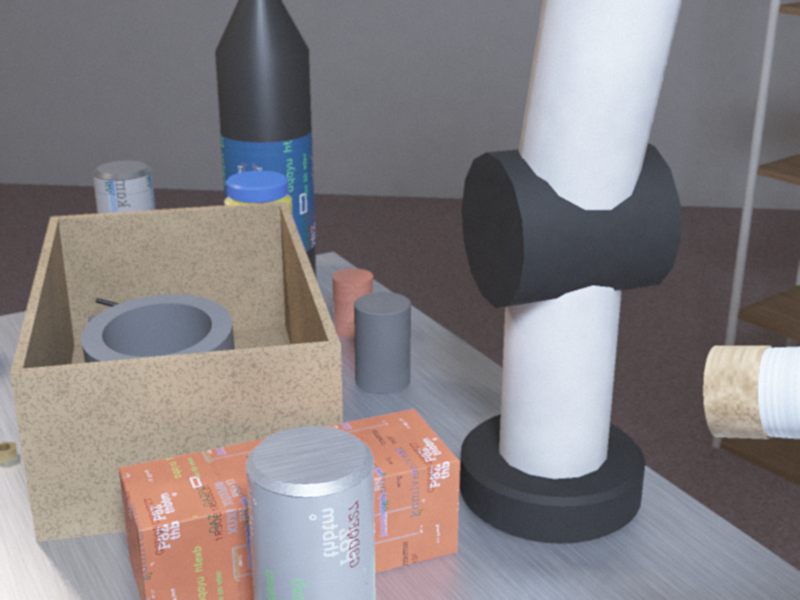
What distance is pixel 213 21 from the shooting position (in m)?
3.676

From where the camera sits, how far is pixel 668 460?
7.253 ft

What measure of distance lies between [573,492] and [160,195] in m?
3.356

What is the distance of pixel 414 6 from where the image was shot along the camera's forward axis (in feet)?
11.762

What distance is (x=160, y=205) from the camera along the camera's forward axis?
3752 millimetres

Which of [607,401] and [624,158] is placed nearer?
[624,158]

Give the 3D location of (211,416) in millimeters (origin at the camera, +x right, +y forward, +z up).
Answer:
(-119, 683, -74)

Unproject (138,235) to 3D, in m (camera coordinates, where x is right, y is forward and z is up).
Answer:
(-0.225, 0.930, 0.056)

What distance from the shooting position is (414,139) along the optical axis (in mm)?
3762

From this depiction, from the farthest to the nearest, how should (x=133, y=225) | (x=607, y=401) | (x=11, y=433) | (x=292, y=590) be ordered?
1. (x=133, y=225)
2. (x=11, y=433)
3. (x=607, y=401)
4. (x=292, y=590)

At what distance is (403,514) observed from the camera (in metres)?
0.653

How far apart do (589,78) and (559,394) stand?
0.202m

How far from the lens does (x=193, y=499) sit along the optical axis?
615mm

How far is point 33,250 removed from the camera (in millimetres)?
3340

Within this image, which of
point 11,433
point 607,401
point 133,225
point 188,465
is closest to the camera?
point 188,465

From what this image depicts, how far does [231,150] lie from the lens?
1.017m

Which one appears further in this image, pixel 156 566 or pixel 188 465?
pixel 188 465

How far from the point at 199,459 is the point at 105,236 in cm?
33.5

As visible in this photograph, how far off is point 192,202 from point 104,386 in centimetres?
319.5

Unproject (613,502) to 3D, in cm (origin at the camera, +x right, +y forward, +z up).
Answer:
(13.5, 68.4, -12.8)

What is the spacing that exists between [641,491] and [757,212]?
3183 millimetres

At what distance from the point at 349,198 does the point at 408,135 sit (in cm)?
30.6

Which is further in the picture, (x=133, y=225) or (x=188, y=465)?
(x=133, y=225)
